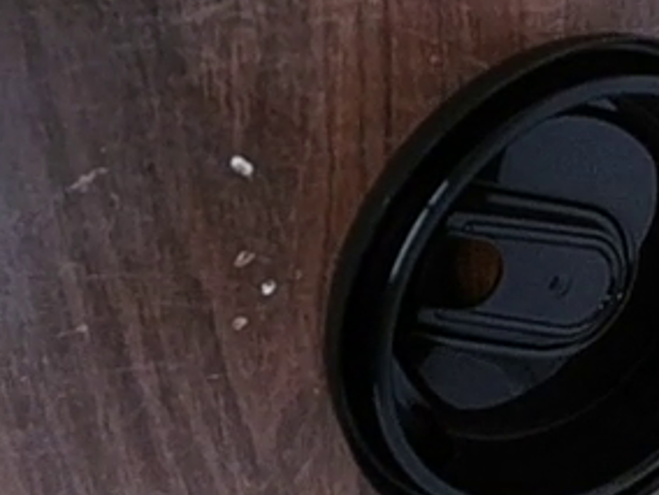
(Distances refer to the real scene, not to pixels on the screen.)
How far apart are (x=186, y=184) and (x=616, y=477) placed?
0.093 m

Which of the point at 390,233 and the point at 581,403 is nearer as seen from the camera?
the point at 390,233

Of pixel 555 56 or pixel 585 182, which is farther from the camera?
pixel 585 182

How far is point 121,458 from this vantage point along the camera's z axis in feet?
0.455

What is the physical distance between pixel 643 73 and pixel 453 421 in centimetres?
6.8

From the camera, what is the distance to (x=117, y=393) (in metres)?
0.134

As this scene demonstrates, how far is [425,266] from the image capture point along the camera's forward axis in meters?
0.126

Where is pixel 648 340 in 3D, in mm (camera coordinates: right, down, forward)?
(60, 19, 141)

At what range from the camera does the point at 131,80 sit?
116 millimetres

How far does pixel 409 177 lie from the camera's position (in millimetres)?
107

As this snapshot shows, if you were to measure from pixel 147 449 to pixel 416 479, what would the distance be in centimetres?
5.0

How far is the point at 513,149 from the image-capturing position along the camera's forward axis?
123 mm

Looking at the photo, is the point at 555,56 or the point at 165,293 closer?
the point at 555,56

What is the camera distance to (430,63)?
0.124m

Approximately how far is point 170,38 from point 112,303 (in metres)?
0.045

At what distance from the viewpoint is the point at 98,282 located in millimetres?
127

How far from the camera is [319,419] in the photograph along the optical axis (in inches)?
5.62

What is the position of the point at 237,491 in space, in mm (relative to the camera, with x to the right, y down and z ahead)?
(-17, 47, 146)

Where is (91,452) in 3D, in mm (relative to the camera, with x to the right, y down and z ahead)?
(-43, 38, 137)

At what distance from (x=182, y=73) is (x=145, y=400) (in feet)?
0.189

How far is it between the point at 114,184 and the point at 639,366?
0.100 meters
